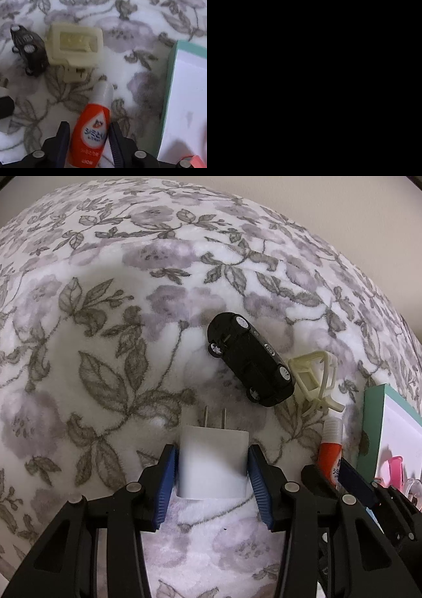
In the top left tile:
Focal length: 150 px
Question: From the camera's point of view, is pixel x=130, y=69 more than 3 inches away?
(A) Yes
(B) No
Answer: A

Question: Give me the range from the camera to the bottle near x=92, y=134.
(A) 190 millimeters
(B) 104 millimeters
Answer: B

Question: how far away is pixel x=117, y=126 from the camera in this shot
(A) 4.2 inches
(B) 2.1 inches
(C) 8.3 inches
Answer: A

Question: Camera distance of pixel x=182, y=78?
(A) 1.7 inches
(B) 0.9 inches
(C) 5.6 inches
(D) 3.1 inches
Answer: C

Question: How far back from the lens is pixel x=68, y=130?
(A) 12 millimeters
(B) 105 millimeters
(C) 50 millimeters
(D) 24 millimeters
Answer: B

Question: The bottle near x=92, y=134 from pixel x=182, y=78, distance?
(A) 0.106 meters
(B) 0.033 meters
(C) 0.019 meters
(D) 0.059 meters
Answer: A

